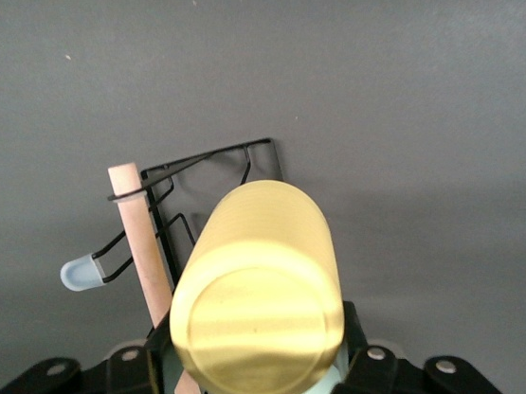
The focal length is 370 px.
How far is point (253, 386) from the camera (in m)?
0.13
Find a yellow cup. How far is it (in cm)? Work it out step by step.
Position in the image: (256, 320)
Edges: (189, 261), (342, 330)
Span in the image = sqrt((342 - 189)**2 + (330 - 261)**2) = 168 px
True span ~ 5.9 cm
Depth = focal length * true span / span in the image = 370 * 5.9 / 168 = 13.0 cm
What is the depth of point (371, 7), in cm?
32.4
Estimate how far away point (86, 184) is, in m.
0.36
